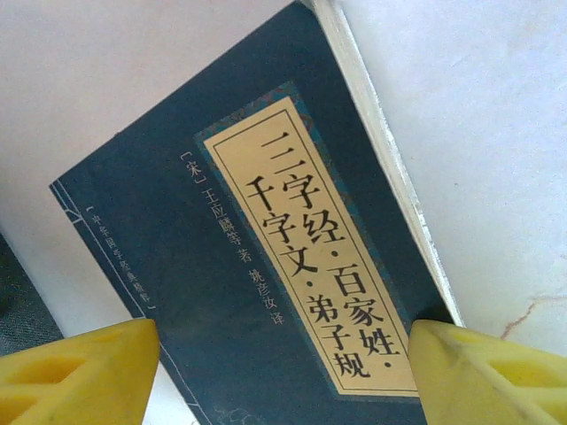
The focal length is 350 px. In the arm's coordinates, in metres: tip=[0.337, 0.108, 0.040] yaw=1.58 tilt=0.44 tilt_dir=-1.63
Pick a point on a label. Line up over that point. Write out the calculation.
Label: pixel (310, 257)
Spot straight below the gripper: (307, 303)
Offset right in the picture ~ 0.000 m
Offset up in the picture ~ 0.016 m
Picture right, in the arm's axes = (cos(yaw), sin(yaw)) = (cos(1.58), sin(1.58)) = (-0.009, 1.000)
Picture up, in the arm's axes = (-sin(yaw), cos(yaw)) = (-1.000, -0.009)
Move = offset right * picture right + offset up * picture up = 0.000 * (-0.009, 1.000) + 0.016 * (-1.000, -0.009) = (-0.016, 0.000) m
Target = tip + move = (0.337, 0.108) + (-0.016, 0.000) = (0.321, 0.108) m
Distance to move = sqrt((-0.016)**2 + 0.000**2) = 0.016 m
Already lined up (within 0.02 m)? 0.016 < 0.02, so yes
